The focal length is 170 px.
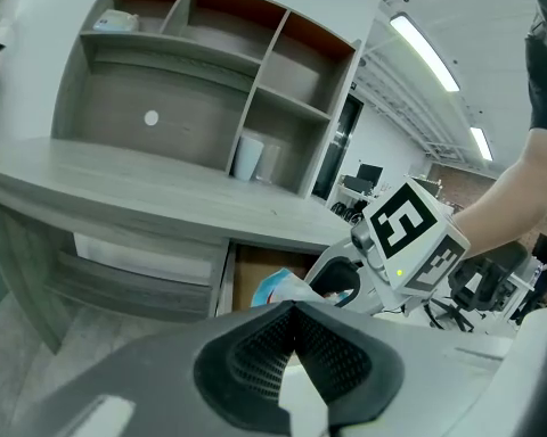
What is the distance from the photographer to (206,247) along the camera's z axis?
0.255 metres

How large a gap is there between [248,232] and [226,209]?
66 millimetres

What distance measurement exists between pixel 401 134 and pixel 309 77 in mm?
4512

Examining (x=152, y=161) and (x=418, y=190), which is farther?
(x=152, y=161)

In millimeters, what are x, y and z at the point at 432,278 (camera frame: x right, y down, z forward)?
(128, 50, 103)

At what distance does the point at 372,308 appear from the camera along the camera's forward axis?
139mm

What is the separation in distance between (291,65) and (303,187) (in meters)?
0.447

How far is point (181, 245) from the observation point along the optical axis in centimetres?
24.5

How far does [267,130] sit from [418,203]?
57.0 centimetres

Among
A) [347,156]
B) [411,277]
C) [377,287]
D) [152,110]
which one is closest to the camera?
[411,277]

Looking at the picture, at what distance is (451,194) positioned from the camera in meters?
3.293

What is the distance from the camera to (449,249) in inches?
3.57

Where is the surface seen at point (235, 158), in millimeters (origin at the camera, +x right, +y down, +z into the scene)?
(-121, -186, 521)

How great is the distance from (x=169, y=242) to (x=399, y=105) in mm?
4427

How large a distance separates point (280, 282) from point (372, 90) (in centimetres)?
415.1

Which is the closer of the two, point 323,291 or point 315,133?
point 323,291

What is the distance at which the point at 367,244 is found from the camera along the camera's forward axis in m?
0.157

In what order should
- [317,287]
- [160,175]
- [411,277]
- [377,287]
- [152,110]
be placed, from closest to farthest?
[411,277] < [377,287] < [317,287] < [160,175] < [152,110]

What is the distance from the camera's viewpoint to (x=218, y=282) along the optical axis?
27.3 centimetres

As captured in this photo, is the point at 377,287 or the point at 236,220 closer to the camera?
the point at 377,287

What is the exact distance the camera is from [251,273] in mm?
328

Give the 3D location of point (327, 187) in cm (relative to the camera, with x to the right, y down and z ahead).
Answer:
(121.6, -71.7, 373.5)

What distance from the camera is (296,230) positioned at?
0.881ft
